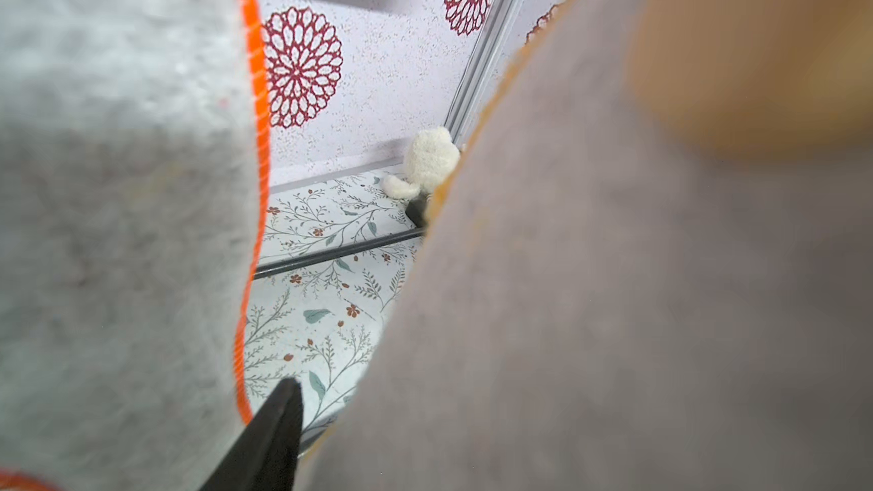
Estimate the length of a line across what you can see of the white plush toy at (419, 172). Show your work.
Actual size: about 16.6 cm
Opposite edges: (399, 199), (449, 133)
Apparent size = sqrt((449 - 399)^2 + (199 - 133)^2) = 83 px
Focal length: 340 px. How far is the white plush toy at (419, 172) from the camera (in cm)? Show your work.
Depth = focal length * actual size / apparent size = 340 * 16.6 / 83 = 68.0 cm
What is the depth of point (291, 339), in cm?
36.2
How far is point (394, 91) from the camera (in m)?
0.631
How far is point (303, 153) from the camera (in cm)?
57.9
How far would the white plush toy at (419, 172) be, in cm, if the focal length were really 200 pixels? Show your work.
Depth = focal length * actual size / apparent size = 200 * 16.6 / 83 = 40.0 cm
